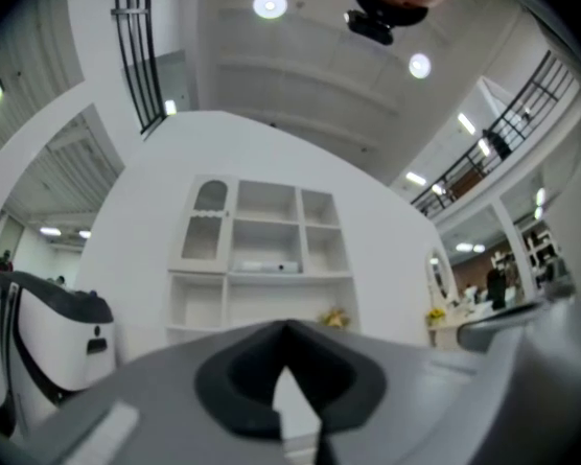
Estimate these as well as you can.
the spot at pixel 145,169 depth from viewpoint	1141 millimetres
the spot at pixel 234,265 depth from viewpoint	726 millimetres
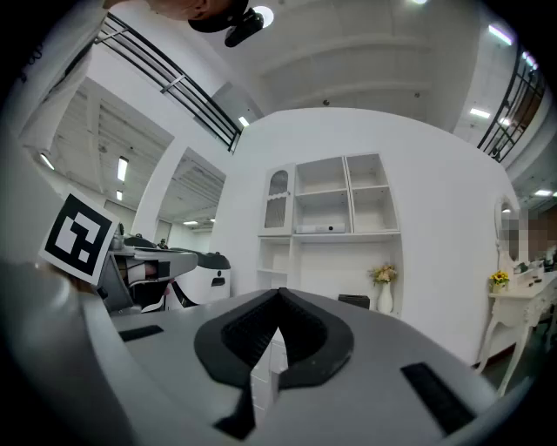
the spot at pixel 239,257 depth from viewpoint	1359 millimetres
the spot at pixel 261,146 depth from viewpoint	1871 millimetres
